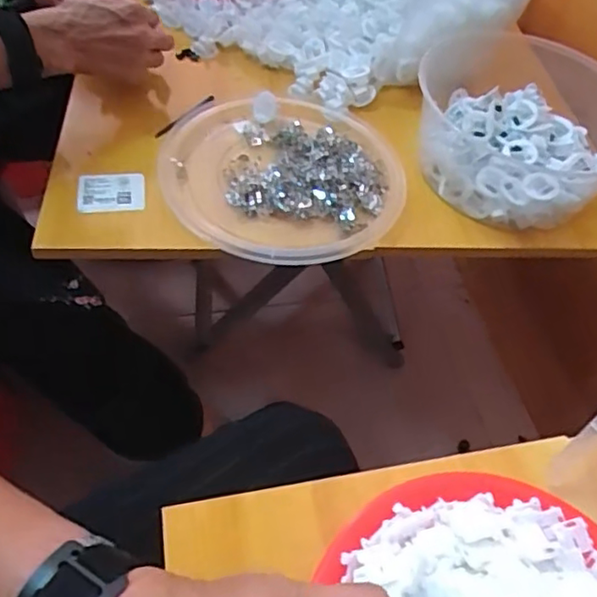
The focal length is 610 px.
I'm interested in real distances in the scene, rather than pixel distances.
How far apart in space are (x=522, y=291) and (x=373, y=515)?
839mm

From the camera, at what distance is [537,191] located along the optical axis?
1.850 ft

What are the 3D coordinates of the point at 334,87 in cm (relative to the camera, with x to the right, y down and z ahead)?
(4.1, -24.5, 68.8)

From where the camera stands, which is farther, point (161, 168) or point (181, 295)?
point (181, 295)

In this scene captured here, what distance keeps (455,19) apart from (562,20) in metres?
0.40

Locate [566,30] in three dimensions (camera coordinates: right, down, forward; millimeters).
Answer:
(433, -433, 942)

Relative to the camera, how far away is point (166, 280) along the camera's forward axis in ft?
4.38

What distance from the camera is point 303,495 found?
0.43m

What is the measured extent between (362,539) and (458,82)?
20.56 inches

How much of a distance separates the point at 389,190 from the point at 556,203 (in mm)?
159

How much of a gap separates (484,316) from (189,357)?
570mm

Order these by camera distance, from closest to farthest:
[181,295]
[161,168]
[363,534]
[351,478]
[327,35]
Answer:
1. [363,534]
2. [351,478]
3. [161,168]
4. [327,35]
5. [181,295]

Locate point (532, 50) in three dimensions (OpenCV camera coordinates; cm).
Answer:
(27.7, -29.4, 69.4)

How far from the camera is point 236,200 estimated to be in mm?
579

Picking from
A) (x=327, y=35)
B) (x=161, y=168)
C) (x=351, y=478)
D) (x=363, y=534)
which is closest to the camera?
(x=363, y=534)

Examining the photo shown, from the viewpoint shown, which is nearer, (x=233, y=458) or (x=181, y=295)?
(x=233, y=458)

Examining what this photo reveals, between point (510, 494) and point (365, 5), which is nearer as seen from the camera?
point (510, 494)

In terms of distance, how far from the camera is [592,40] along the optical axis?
3.079 ft

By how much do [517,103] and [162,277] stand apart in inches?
35.04

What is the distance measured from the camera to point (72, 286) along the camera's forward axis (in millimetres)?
742

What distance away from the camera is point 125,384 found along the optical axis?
30.36 inches

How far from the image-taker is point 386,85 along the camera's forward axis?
0.71 metres

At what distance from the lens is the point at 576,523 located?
406 millimetres
